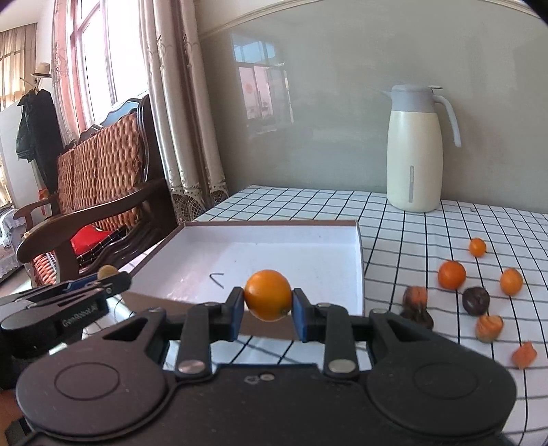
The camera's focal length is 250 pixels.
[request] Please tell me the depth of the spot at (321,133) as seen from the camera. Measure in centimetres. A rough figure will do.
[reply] 64 centimetres.
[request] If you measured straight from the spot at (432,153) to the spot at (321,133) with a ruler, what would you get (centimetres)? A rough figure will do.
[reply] Around 30 centimetres, point to point.
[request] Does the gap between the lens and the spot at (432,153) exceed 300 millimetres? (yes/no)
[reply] Yes
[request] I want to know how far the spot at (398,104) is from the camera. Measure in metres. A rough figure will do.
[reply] About 0.42 metres.
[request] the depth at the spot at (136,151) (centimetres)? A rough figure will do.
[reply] The camera is 82 centimetres from the spot at (136,151).
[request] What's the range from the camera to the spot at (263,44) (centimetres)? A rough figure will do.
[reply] About 58 centimetres.
